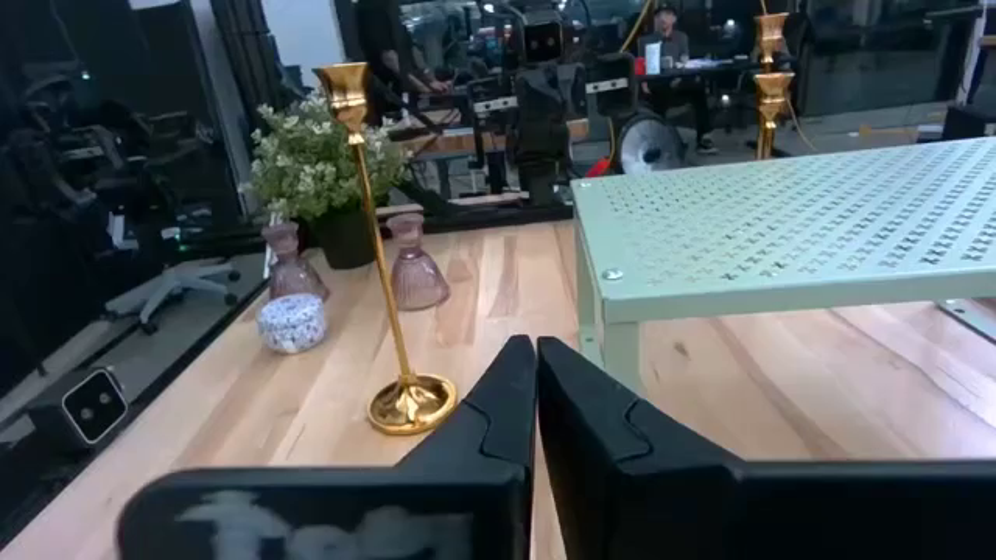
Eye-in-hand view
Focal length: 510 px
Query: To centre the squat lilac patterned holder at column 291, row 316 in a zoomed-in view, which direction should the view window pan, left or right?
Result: left
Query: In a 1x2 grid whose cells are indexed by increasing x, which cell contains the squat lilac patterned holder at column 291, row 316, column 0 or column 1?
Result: column 0
